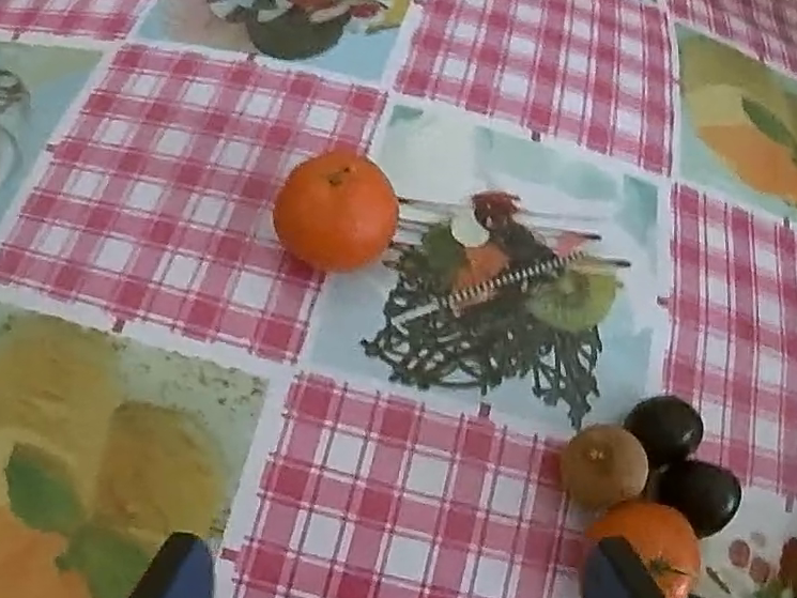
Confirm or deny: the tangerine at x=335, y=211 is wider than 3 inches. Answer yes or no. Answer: No
